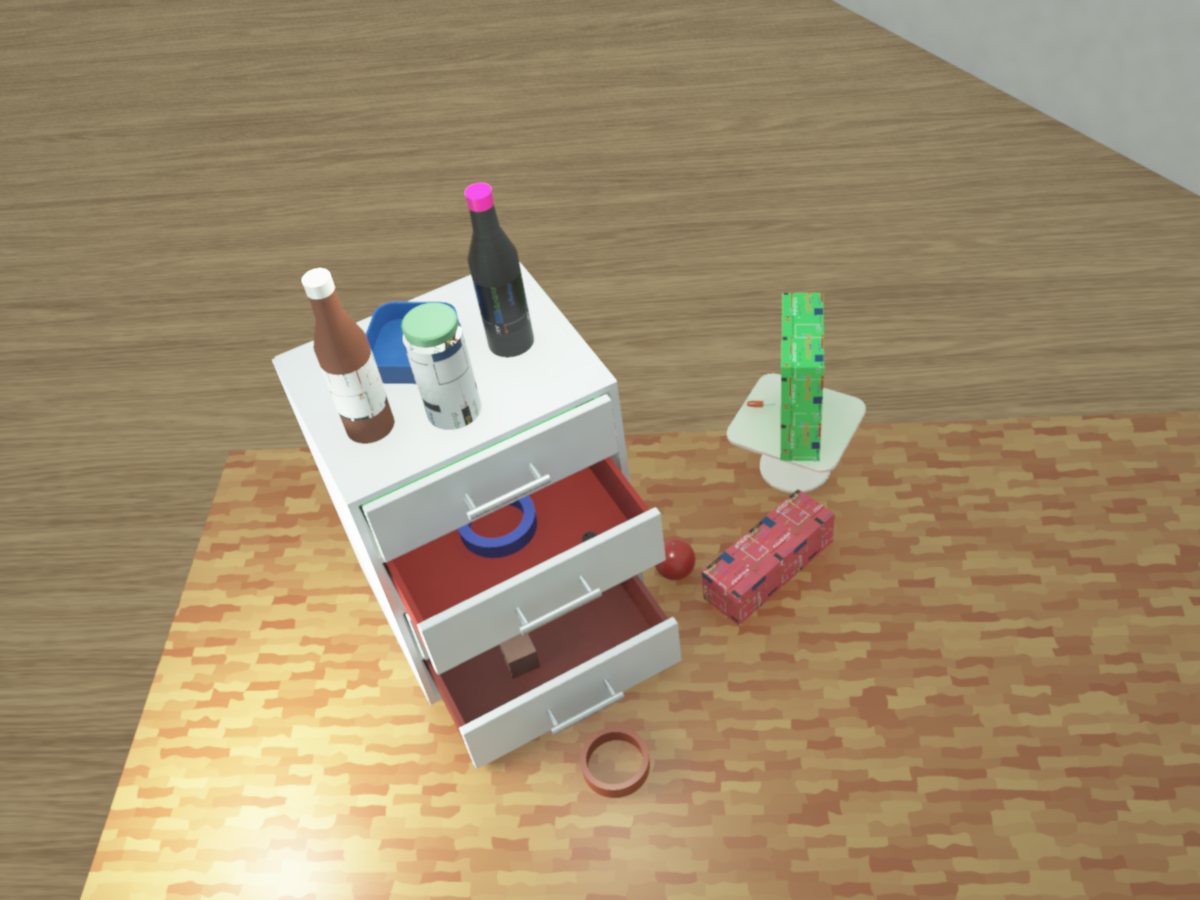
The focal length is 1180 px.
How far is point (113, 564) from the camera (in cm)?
288.5
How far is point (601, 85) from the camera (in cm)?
409.9
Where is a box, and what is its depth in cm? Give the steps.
Position in the image: (767, 556)
Opposite edges: (712, 605), (823, 506)
Apparent span = sqrt((823 - 712)^2 + (605 - 506)^2) = 149 px
Physical span ≈ 22.2 cm
Depth = focal length * physical span / apparent span = 1180 * 22.2 / 149 = 175.8 cm
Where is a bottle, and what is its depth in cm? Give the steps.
Position in the image: (497, 278)
Opposite edges: (471, 274), (519, 265)
Apparent span = sqrt((519 - 471)^2 + (274 - 265)^2) = 49 px
Physical span ≈ 5.8 cm
Depth = focal length * physical span / apparent span = 1180 * 5.8 / 49 = 139.7 cm
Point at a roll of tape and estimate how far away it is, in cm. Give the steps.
Position in the image: (613, 736)
Opposite edges: (615, 727), (615, 797)
Apparent span = 797 - 727 = 70 px
Physical span ≈ 9.8 cm
Depth = focal length * physical span / apparent span = 1180 * 9.8 / 70 = 165.2 cm
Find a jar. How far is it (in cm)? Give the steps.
Position in the image: (441, 366)
Opposite edges: (423, 304), (461, 427)
Apparent span = sqrt((461 - 423)^2 + (427 - 304)^2) = 129 px
Physical span ≈ 15.5 cm
Depth = focal length * physical span / apparent span = 1180 * 15.5 / 129 = 141.8 cm
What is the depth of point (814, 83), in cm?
396.6
